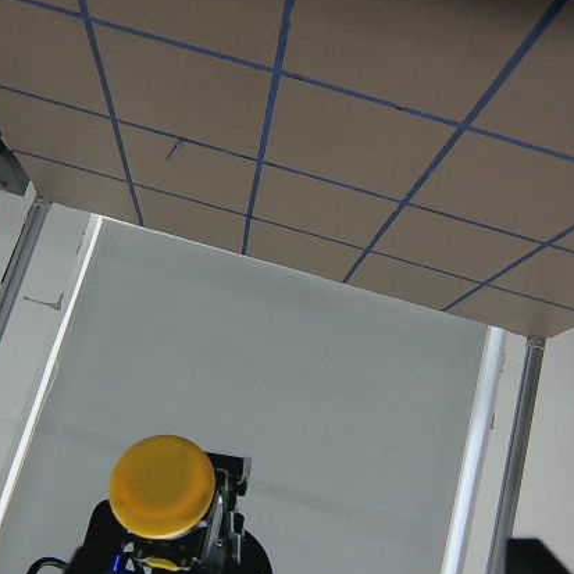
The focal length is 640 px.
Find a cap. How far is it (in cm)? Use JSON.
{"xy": [164, 487], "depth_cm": 31.5}
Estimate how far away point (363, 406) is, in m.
2.44
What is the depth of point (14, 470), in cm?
234.3
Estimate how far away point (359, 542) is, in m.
2.36
